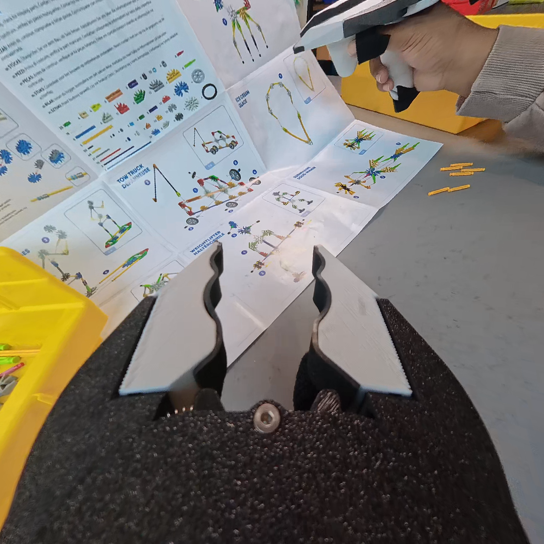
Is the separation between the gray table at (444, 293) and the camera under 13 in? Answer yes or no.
Yes.
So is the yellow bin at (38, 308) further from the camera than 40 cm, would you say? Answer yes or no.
No.
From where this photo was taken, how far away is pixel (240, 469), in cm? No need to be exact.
4 cm.
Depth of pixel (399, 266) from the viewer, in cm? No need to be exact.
22 cm.
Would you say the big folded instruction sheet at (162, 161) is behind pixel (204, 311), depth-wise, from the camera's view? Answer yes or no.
Yes.
